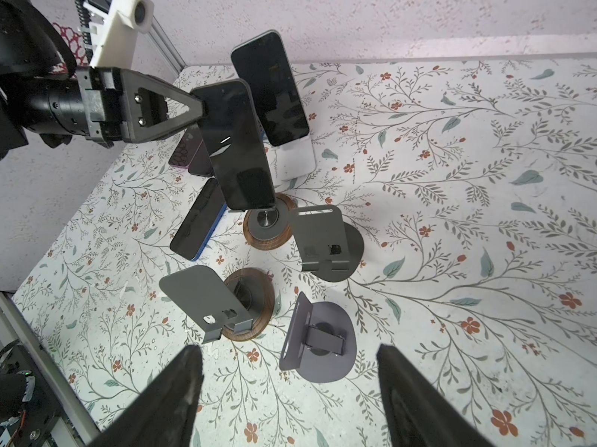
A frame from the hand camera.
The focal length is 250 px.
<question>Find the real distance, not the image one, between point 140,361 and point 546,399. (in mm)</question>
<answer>I'd say 480 mm.</answer>
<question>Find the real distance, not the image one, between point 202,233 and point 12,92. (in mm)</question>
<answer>I'd say 266 mm.</answer>
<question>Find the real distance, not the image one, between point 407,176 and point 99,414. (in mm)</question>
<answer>I'd say 545 mm.</answer>
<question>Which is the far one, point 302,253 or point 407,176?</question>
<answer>I'd go with point 407,176.</answer>
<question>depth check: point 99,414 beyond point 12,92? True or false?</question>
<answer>True</answer>
